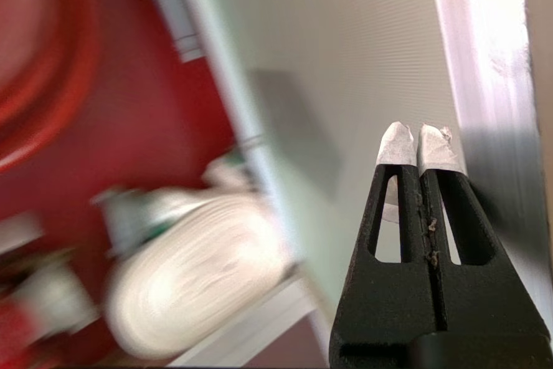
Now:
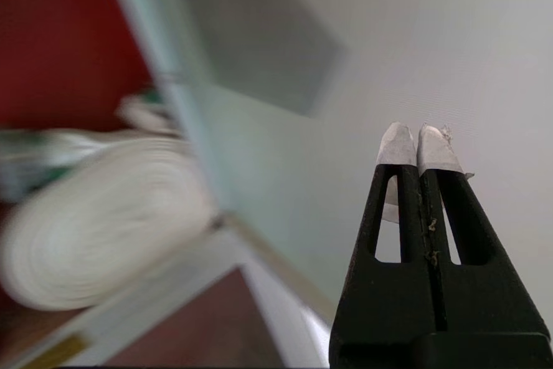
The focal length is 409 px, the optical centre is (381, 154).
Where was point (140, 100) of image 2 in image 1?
[226, 162]
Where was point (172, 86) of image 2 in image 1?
[255, 148]
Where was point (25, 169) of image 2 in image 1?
[136, 226]
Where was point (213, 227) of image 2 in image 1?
[285, 276]
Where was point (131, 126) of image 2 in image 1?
[217, 184]
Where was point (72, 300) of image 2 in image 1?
[169, 344]
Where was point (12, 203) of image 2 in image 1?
[124, 256]
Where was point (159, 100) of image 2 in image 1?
[243, 160]
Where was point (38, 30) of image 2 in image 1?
[146, 107]
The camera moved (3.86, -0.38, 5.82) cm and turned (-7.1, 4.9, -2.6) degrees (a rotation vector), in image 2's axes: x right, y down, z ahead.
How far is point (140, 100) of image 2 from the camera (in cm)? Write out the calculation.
Match in image 1: (226, 162)
Lens distortion: small
With the camera's turn undone = (226, 162) rotated by (7.1, -4.9, 2.6) degrees = (184, 102)
Parallax in x = 184 - 140 = 44 px
Pixels from centre = 184 - 381 = -197 px
Depth = (focal length · move right - pixels from centre · move ahead) / parallax = (409 · 3.86 - (-197) · 5.82) / 44 = (1578.74 - (-1146.54)) / 44 = 2725.28 / 44 = 61.9 cm
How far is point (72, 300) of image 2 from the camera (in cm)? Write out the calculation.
Match in image 1: (169, 344)
Lens distortion: small
With the camera's turn undone = (169, 344) rotated by (7.1, -4.9, 2.6) degrees = (127, 283)
Parallax in x = 127 - 72 = 55 px
Pixels from centre = 127 - 381 = -254 px
Depth = (focal length · move right - pixels from centre · move ahead) / parallax = (409 · 3.86 - (-254) · 5.82) / 55 = (1578.74 - (-1478.28)) / 55 = 3057.02 / 55 = 55.6 cm
